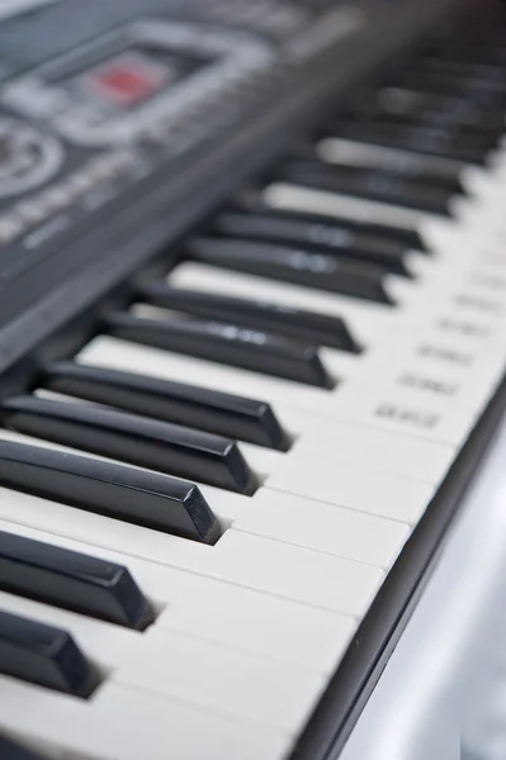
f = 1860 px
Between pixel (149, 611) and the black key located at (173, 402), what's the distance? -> 0.100 meters
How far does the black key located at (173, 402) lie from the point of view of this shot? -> 0.617 meters
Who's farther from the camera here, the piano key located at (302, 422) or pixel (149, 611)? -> the piano key located at (302, 422)
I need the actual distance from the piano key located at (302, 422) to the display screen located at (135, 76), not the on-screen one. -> 0.217 meters
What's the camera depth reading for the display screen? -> 0.775 meters
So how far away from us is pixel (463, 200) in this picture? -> 0.798 meters
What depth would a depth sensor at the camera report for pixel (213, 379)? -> 0.644 meters
